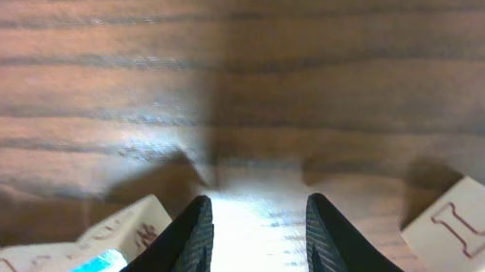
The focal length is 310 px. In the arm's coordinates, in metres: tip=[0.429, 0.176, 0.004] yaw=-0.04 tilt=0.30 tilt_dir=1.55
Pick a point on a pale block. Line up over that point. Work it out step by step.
Pale block: at (19, 261)
Where the gripper would land: (255, 200)
Gap right in the image ≈ -0.077 m
Gap up in the image ≈ -0.018 m
Image right, in the arm's axes = (cos(yaw), sin(yaw)) = (cos(-0.04), sin(-0.04)) = (0.999, -0.040)
Image up, in the arm's axes = (-sin(yaw), cos(yaw)) = (0.040, 0.999)
Move = gap right × image right + gap up × image up = -0.077 × (0.999, -0.040) + (-0.018) × (0.040, 0.999) = (-0.078, -0.015) m
Goal = tip + move = (0.429, 0.176) + (-0.078, -0.015) = (0.351, 0.161) m
Distance to move = √((-0.078)² + (-0.015)²) = 0.079 m
Lined up to begin with (within 0.02 m)? 0.079 ≥ 0.02, so no
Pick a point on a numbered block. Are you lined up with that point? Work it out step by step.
Numbered block: at (473, 238)
Where the gripper would land: (255, 200)
Gap right in the image ≈ 0.061 m
Gap up in the image ≈ -0.001 m
Image right, in the arm's axes = (cos(yaw), sin(yaw)) = (cos(-0.04), sin(-0.04)) = (0.999, -0.040)
Image up, in the arm's axes = (-sin(yaw), cos(yaw)) = (0.040, 0.999)
Move = gap right × image right + gap up × image up = 0.061 × (0.999, -0.040) + (-0.001) × (0.040, 0.999) = (0.061, -0.003) m
Goal = tip + move = (0.429, 0.176) + (0.061, -0.003) = (0.490, 0.173) m
Distance to move = √(0.061² + (-0.003)²) = 0.061 m
Lined up (within 0.02 m)? 0.061 ≥ 0.02, so no
